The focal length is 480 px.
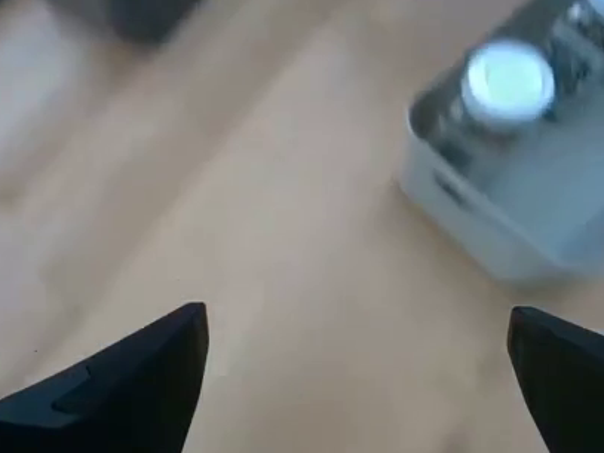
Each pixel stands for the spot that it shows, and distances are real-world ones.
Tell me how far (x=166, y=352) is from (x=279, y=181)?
0.905 ft

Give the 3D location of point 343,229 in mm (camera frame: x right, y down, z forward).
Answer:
(29, 2, 340)

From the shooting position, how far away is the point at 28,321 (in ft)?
1.052

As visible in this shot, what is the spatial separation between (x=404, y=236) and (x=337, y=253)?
1.92 inches

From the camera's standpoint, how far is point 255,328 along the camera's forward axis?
31.8cm

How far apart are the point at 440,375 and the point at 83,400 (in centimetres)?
28.1

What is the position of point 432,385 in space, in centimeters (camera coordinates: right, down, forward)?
(8.4, 10.2, 30.5)

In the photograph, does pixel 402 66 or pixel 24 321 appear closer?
pixel 24 321

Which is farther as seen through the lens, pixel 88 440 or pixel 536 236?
pixel 536 236

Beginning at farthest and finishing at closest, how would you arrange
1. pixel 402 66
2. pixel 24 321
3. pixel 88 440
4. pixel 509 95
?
pixel 402 66 → pixel 24 321 → pixel 509 95 → pixel 88 440

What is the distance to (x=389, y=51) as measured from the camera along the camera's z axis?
39.1 cm

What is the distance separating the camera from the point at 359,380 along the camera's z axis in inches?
12.05

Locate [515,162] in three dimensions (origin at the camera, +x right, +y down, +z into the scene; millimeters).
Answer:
(158, -47, 355)

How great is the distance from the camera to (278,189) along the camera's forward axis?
35.1cm

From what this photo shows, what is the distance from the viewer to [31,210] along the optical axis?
13.65 inches

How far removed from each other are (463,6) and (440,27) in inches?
1.20

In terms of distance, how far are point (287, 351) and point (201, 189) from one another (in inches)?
5.18

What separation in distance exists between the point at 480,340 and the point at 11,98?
0.393 m

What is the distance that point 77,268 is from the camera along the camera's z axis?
0.333 metres

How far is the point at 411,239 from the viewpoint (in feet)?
1.107

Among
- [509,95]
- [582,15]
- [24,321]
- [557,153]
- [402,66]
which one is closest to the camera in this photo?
[509,95]

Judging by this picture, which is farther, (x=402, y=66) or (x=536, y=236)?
(x=402, y=66)

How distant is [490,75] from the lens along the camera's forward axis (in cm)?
24.8
